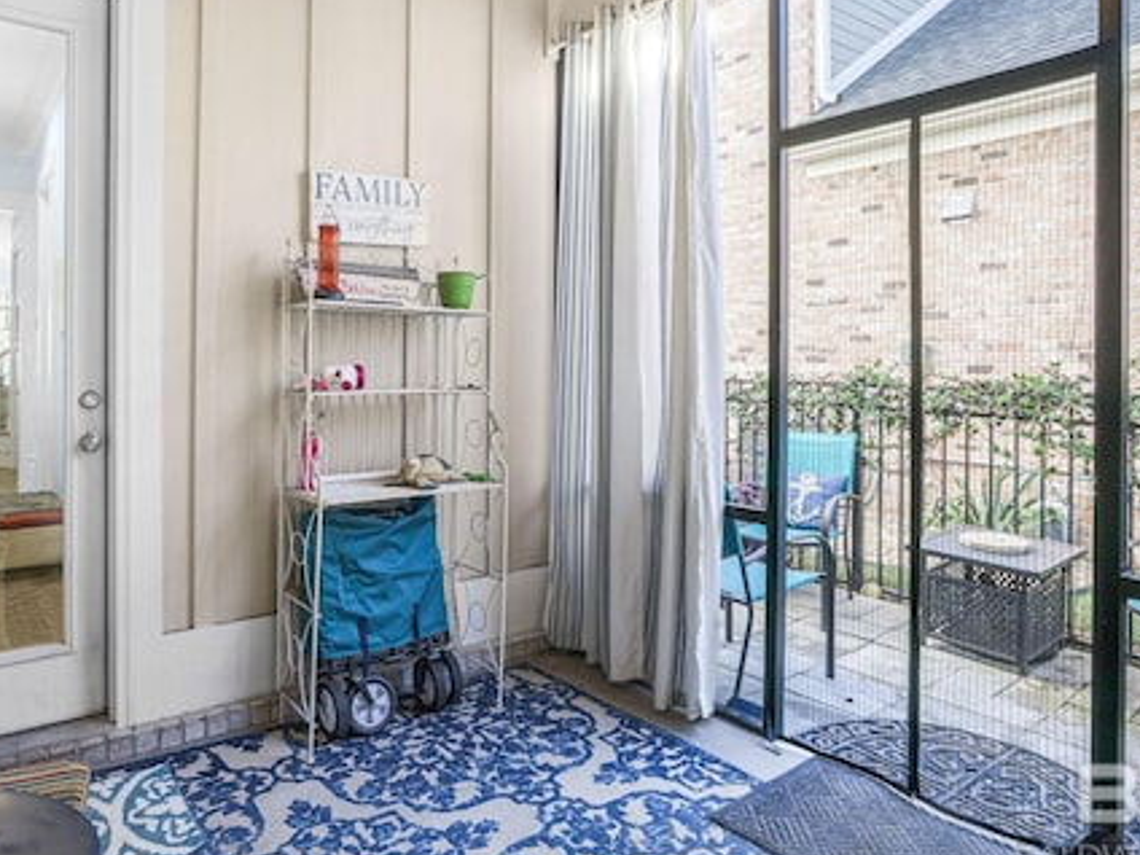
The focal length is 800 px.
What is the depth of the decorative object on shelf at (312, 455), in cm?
265.6
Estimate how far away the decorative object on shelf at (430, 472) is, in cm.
283.6
